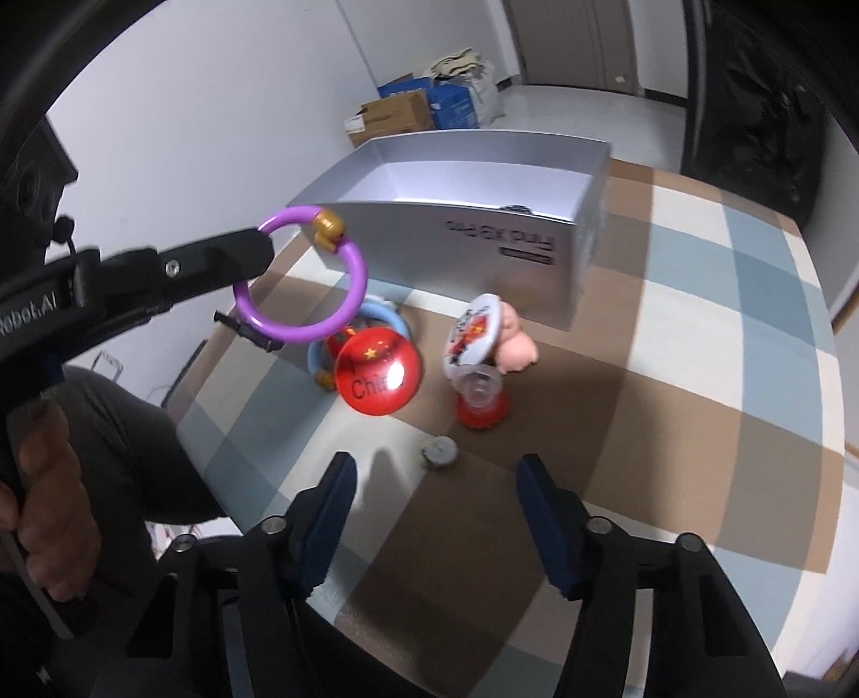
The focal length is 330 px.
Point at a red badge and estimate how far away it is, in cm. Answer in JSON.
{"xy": [377, 371], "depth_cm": 15.1}
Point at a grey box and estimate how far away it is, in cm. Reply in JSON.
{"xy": [416, 180], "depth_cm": 23.2}
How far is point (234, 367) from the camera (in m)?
0.21
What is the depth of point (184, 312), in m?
0.74
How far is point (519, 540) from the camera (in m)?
0.11
